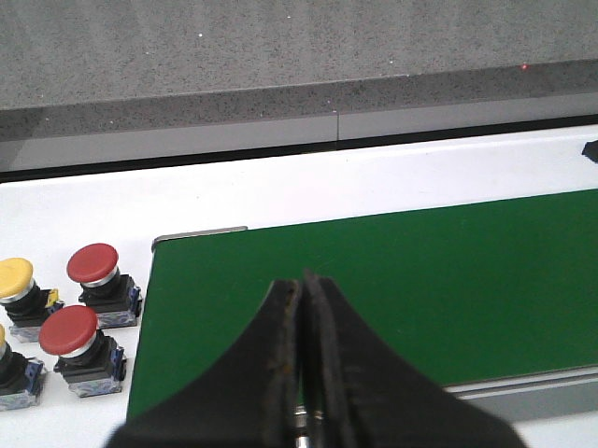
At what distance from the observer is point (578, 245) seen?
347 mm

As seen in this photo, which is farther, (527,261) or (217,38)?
(217,38)

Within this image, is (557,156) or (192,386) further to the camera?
(557,156)

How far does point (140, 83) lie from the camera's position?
51.5 cm

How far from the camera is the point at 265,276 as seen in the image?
1.131 feet

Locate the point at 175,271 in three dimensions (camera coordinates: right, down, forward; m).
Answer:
(-0.096, 0.052, 0.353)

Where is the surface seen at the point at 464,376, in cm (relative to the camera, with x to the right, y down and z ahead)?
(10.0, 10.5, 27.9)

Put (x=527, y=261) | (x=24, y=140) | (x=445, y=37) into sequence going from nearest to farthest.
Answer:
1. (x=527, y=261)
2. (x=24, y=140)
3. (x=445, y=37)

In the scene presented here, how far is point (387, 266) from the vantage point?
34.5 centimetres

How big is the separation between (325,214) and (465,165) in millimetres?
178

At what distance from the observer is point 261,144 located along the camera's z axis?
0.560 meters

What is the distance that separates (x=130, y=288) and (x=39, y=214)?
195mm

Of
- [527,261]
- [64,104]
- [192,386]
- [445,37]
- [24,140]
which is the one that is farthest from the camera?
[445,37]

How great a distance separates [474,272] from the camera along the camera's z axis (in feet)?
1.102

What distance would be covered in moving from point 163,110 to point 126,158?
3.60 inches

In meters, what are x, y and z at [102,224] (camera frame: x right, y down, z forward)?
(-0.211, 0.023, 0.492)

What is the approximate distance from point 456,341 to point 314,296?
0.735 feet

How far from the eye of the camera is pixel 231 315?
0.321 meters

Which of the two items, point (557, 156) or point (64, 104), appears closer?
point (64, 104)

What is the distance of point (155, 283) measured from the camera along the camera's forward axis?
1.136 ft

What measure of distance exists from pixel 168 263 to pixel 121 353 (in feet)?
0.263

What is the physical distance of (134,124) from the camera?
51.9cm

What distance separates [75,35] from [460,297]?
0.593m
